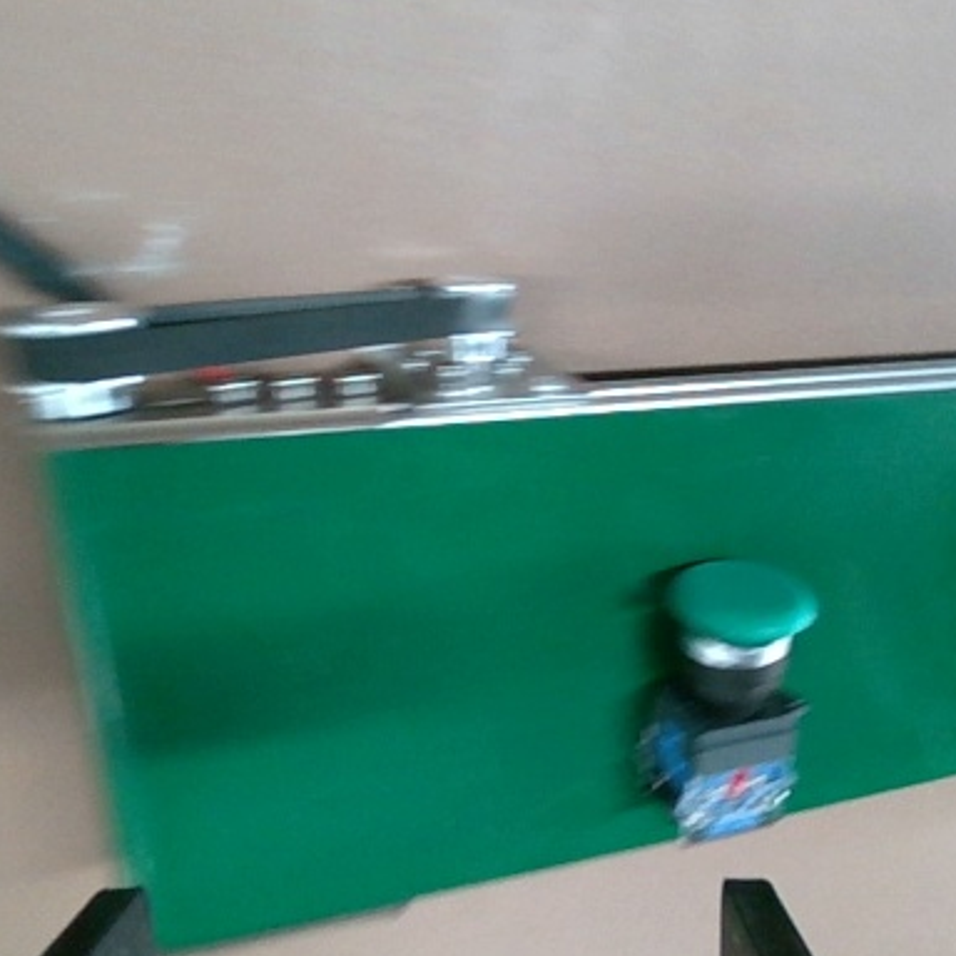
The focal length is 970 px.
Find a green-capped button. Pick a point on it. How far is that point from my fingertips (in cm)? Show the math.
Where the fingertips would meet: pixel (442, 905), depth ≈ 16.4 cm
Green-capped button: pixel (740, 603), depth ≈ 27.4 cm
Ahead = object depth - fingertip depth = 27.4 - 16.4 = 11.0 cm
Right of the fingertips ≈ 7.8 cm
Down from the fingertips ≈ -4.4 cm
Straight-line distance = √(ahead² + right² + down²) = √(11.0² + 7.8² + (-4.4)²) = 14.2 cm
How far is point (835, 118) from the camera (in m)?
0.310
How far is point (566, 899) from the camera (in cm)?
41.3
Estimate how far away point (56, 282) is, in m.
0.256
